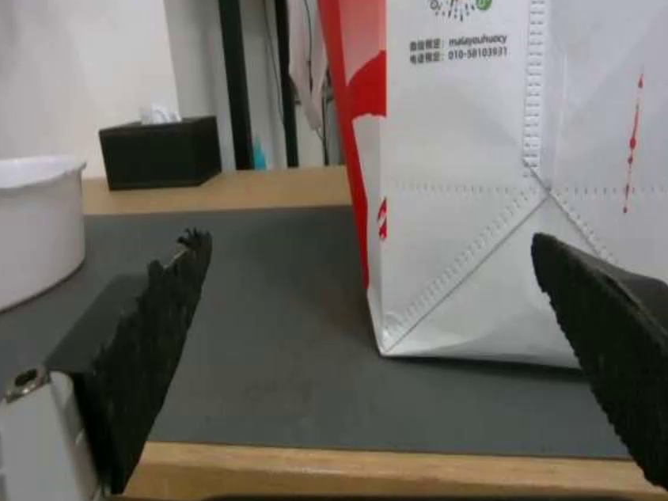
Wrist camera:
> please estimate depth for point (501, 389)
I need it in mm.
I'd estimate 284 mm.
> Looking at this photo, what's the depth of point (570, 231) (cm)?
Depth: 25.2 cm.
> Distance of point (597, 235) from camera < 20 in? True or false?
True
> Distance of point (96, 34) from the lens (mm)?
The depth is 858 mm.
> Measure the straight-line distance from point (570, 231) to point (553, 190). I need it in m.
Straight line: 0.024 m.
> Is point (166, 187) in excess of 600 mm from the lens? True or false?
True
